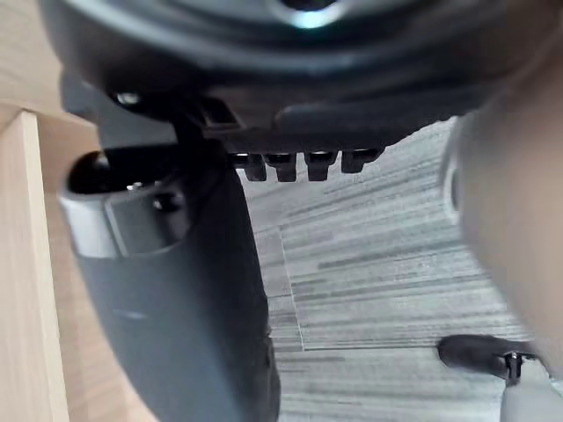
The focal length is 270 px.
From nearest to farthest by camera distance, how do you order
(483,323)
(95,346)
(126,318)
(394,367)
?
(126,318) < (483,323) < (394,367) < (95,346)

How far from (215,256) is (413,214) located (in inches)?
21.66

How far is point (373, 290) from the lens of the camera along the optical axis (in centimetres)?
57.1

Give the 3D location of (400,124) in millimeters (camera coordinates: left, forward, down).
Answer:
(-27, 64, -22)

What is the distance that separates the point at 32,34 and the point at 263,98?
41.5cm

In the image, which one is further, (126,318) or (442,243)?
(442,243)

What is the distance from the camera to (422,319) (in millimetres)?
526

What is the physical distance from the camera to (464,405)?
488mm

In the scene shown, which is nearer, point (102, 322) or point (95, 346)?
point (102, 322)

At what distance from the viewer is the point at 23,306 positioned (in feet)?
1.164

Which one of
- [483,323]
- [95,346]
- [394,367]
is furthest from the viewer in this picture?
[95,346]

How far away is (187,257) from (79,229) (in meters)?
0.021

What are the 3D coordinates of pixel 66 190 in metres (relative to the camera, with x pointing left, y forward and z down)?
(0.043, 0.052, -0.005)

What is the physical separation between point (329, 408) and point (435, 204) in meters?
0.510

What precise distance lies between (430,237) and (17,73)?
2.270 ft

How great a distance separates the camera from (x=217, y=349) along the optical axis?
7.0cm

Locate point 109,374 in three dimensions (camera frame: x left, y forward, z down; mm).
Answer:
(440, 655, 401)

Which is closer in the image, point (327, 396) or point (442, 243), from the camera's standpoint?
point (442, 243)

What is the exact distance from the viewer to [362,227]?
1.925 ft

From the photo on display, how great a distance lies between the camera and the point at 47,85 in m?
0.358

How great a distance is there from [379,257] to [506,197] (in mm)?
521

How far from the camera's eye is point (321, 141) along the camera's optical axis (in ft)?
0.247

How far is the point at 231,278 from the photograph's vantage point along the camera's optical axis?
0.069 metres
